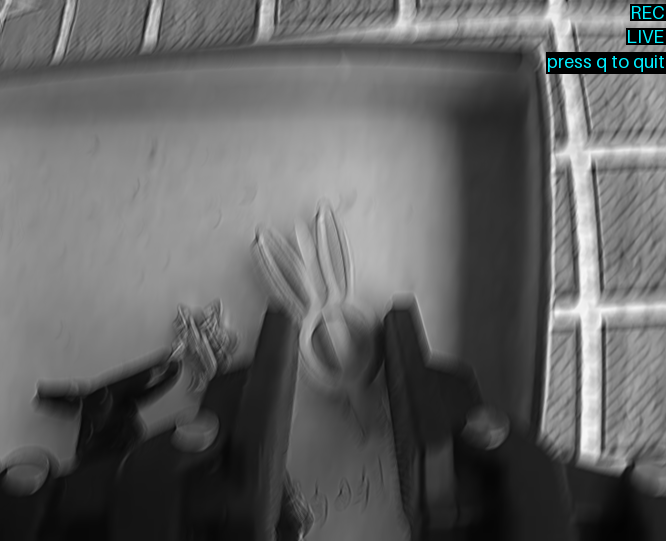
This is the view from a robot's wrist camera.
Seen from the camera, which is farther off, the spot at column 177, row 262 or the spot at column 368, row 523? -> The spot at column 177, row 262
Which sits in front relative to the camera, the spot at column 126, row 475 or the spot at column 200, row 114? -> The spot at column 126, row 475
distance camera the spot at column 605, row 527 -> Approx. 6.5 centimeters
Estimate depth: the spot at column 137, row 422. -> Approx. 14.2 centimeters
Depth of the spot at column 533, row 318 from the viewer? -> Approx. 10.3 centimeters
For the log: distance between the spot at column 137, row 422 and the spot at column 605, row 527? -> Approx. 11.8 centimeters
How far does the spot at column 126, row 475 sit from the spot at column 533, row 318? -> Approx. 7.6 centimeters
